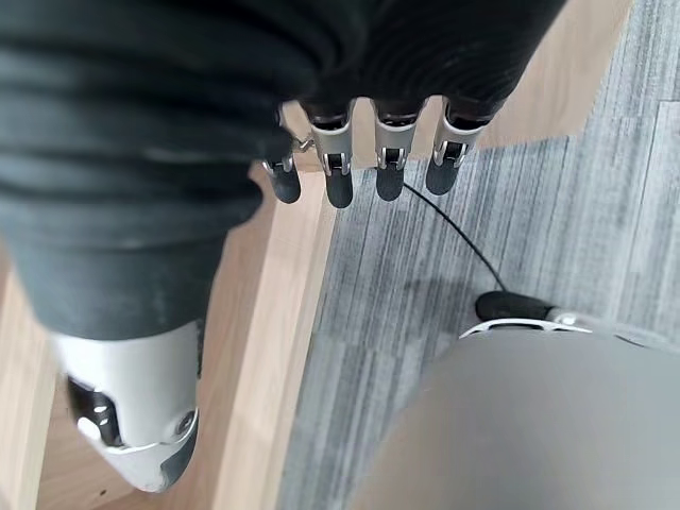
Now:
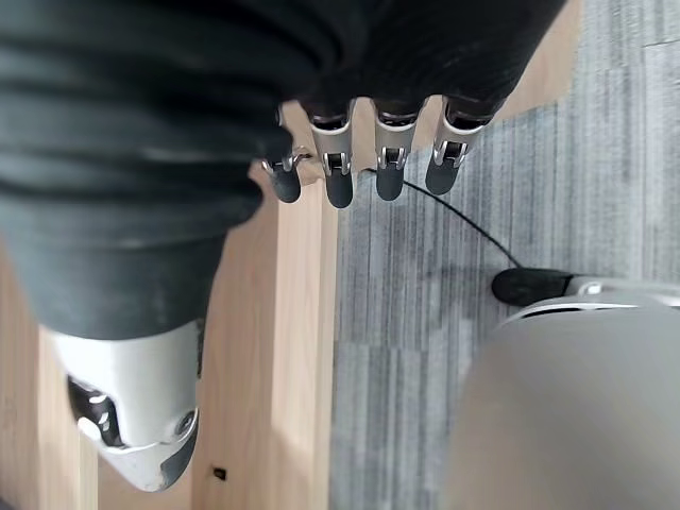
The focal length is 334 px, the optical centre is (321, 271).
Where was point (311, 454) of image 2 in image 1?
[271, 441]
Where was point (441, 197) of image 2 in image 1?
[441, 204]
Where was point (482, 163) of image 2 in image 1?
[488, 183]
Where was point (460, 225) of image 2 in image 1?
[456, 240]
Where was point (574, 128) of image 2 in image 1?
[580, 166]
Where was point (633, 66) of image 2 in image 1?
[646, 117]
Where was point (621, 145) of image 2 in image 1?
[620, 190]
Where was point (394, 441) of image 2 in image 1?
[355, 440]
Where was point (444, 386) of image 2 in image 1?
[413, 394]
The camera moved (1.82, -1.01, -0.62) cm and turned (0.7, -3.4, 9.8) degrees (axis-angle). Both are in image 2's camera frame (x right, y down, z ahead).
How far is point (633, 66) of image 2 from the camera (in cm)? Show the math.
Same point in image 1: (646, 117)
Lens distortion: too large to triangulate
Depth ~ 48.9 cm
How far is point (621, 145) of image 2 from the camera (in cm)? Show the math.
Same point in image 1: (620, 190)
Lens distortion: small
Corrected for the turn = (620, 190) rotated by (-0.7, 3.4, -9.8) degrees = (637, 136)
Shift in x = 637 - 621 = 16 px
Pixels from centre = 637 - 321 = 316 px
Depth = (focal length * move right - pixels from centre * move ahead) / shift = (334 * 1.82 - 316 * (-0.62)) / 16 = (607.88 - (-195.92)) / 16 = 803.8 / 16 = 50.2 cm
